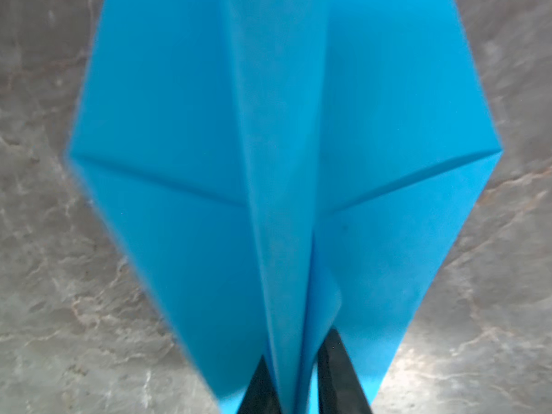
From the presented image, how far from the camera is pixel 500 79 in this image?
7.9 cm

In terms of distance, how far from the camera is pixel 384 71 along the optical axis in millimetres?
80

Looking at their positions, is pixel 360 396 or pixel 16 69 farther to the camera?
pixel 16 69

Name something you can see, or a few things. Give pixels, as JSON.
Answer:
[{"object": "bright blue paper plane", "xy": [284, 129]}]

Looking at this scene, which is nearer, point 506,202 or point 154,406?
point 506,202

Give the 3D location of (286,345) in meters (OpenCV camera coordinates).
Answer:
(0.003, 0.035, 0.088)

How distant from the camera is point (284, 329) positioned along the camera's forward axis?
3.59 inches

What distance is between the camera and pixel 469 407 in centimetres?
10.0

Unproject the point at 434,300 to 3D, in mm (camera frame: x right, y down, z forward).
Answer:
(49, 27, 94)

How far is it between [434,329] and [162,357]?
0.285ft

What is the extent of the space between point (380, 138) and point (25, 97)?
0.104 meters

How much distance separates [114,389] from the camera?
0.111 meters

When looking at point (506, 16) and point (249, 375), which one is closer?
point (506, 16)

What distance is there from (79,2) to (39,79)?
0.079ft

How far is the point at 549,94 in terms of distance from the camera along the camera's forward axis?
0.258ft

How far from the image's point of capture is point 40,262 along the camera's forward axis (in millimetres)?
104

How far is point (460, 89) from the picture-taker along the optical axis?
0.261 ft
